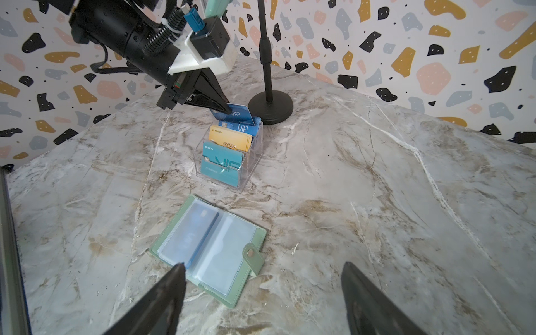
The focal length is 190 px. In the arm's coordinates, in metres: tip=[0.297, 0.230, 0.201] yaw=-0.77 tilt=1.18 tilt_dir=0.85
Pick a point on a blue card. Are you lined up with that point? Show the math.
Blue card: pixel (241, 115)
Spot straight below the gripper: (278, 311)
Error right in the picture ≈ -0.049 m
Error up in the picture ≈ 0.263 m
Picture right, in the arm's axes = (cos(yaw), sin(yaw)) = (cos(-0.77), sin(-0.77)) = (0.718, -0.696)
Picture up, in the arm's axes = (-sin(yaw), cos(yaw)) = (0.696, 0.718)
Move = error right × picture right + error up × picture up = -0.049 × (0.718, -0.696) + 0.263 × (0.696, 0.718) = (0.148, 0.223) m
New position = tip + move = (0.297, 0.230) + (0.148, 0.223) = (0.445, 0.453) m
Length of the move = √(0.148² + 0.223²) = 0.268 m
Lined up (within 0.02 m)? 0.268 ≥ 0.02, so no
